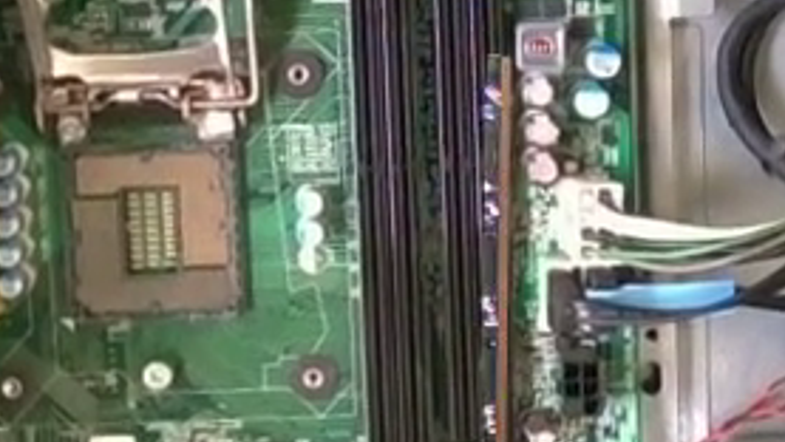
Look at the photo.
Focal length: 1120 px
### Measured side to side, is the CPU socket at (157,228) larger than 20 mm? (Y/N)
Y

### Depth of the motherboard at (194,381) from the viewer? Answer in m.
0.276

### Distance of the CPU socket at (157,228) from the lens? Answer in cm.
27.3

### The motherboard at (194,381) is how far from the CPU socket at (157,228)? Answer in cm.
3.9

